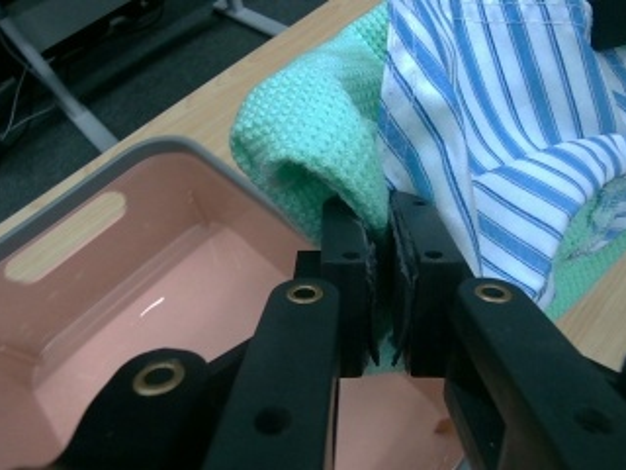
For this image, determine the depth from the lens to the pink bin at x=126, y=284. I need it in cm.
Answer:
33.1
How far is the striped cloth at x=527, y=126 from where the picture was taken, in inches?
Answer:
4.7
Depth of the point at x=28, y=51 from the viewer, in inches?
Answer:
54.8
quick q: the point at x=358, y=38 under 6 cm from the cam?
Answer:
No.
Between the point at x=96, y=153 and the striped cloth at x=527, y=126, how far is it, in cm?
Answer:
159.7
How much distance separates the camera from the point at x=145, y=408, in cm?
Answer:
5.6
